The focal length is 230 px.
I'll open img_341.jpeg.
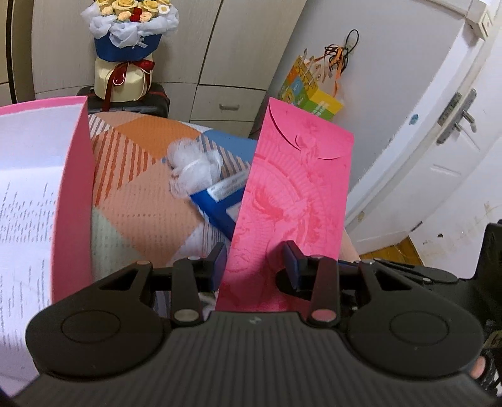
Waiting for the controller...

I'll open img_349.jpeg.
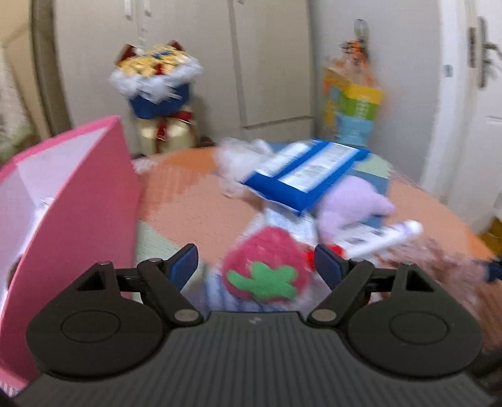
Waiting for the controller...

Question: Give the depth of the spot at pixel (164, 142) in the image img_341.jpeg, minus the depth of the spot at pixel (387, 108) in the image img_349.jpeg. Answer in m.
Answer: -0.238 meters

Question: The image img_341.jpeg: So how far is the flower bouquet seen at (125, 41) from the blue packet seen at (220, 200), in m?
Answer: roughly 0.474 meters

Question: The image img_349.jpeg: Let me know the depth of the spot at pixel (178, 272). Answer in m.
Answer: roughly 0.108 meters

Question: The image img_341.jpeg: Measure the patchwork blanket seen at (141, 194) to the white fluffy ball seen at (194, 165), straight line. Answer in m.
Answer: roughly 0.081 meters

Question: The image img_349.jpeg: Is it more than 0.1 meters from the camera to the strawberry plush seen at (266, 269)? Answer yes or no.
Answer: yes

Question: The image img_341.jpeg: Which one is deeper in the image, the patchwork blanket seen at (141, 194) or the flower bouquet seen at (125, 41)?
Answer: the flower bouquet

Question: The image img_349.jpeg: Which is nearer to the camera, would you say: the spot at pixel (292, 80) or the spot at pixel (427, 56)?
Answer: the spot at pixel (427, 56)

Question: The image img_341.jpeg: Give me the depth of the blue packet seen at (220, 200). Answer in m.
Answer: roughly 0.263 meters

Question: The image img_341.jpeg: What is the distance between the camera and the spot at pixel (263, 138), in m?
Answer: roughly 0.186 meters

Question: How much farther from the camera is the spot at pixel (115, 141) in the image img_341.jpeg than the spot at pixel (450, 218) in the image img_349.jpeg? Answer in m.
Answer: 0.108 meters

